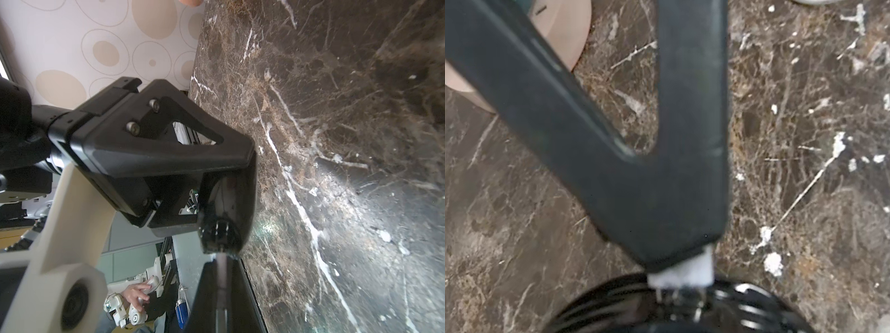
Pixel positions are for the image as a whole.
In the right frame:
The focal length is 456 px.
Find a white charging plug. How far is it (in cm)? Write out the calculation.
Location: (681, 273)
Endpoints: (657, 290), (714, 263)
Apparent size = sqrt((714 - 657)^2 + (290 - 263)^2) = 63 px
Physical size: about 1.0 cm
Depth = focal length * physical size / apparent size = 456 * 1.0 / 63 = 7.2 cm
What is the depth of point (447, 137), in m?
0.298
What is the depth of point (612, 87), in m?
0.255
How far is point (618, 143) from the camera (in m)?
0.064
